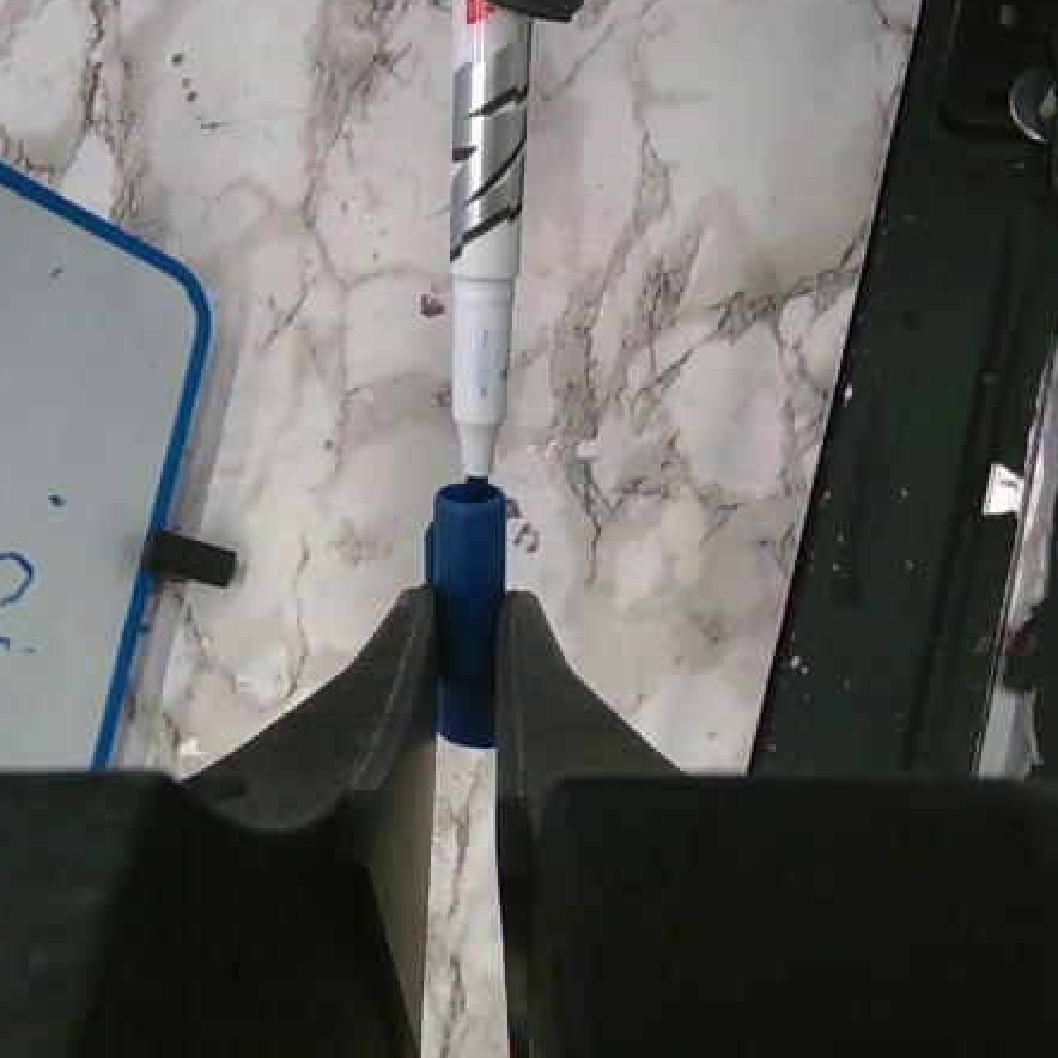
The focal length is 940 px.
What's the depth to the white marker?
It's roughly 4.5 in from the lens.

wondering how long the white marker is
I'd say 2.4 in.

